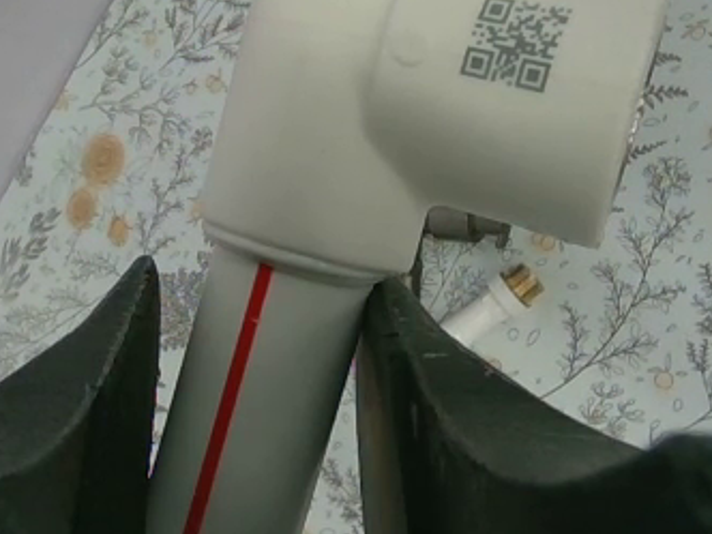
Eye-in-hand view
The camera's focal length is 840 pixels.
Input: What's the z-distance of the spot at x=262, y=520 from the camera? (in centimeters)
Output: Maybe 12.8 centimeters.
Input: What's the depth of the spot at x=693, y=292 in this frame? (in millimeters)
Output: I'd estimate 465 millimeters.
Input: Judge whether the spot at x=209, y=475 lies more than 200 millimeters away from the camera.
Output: nope
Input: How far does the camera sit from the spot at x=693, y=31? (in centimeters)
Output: Somewhere near 46.4 centimeters.
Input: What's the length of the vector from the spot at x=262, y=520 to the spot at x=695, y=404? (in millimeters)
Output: Looks like 388 millimeters.
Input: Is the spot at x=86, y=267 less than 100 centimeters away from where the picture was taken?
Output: yep
